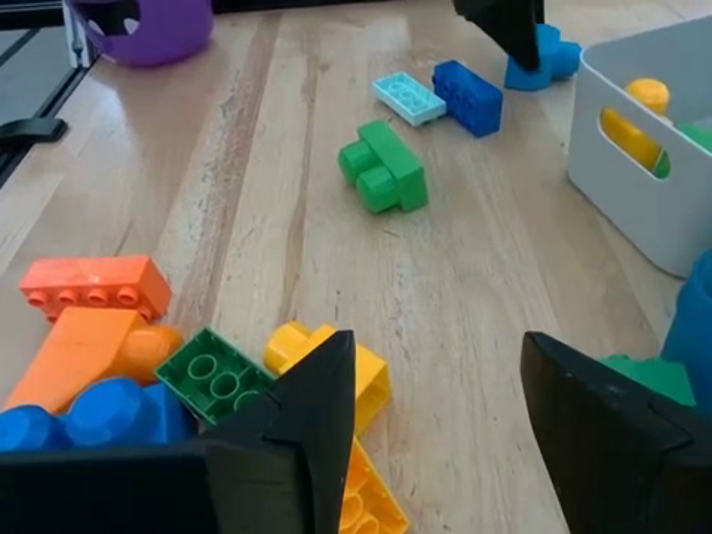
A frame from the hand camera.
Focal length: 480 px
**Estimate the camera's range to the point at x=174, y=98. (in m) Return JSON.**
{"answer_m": 0.444}

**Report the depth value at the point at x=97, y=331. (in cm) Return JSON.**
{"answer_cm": 23.8}

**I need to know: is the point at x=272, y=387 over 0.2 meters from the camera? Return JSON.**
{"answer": false}

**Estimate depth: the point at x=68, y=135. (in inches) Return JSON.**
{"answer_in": 16.5}

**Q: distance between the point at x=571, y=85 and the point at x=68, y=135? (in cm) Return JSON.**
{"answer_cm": 42.5}

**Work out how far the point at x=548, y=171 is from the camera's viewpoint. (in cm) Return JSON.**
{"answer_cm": 32.8}

